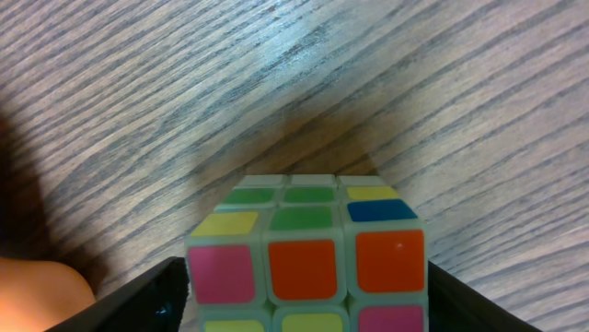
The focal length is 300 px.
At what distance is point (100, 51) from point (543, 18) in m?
0.164

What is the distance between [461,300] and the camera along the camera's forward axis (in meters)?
0.065

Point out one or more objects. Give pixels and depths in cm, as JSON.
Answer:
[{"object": "colour cube", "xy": [308, 263], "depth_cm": 6.9}]

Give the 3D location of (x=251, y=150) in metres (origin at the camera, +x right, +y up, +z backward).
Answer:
(-0.016, 0.006, -0.120)

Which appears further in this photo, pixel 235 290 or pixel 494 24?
pixel 494 24

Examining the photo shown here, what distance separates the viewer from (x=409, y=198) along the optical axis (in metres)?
0.121

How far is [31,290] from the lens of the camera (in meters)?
0.102

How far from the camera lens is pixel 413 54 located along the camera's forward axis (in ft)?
0.360

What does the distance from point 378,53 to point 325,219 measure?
7.0 centimetres

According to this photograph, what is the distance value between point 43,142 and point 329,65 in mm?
122

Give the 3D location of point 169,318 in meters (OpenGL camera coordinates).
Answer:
(-0.035, -0.044, -0.084)

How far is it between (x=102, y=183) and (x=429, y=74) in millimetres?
139

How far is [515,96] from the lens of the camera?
11.1cm

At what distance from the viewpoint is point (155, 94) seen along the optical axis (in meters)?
0.118

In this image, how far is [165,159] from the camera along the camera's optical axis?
123 millimetres

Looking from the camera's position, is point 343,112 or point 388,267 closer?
point 388,267

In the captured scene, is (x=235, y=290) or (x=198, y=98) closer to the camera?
(x=235, y=290)

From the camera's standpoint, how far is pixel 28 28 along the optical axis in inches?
4.54
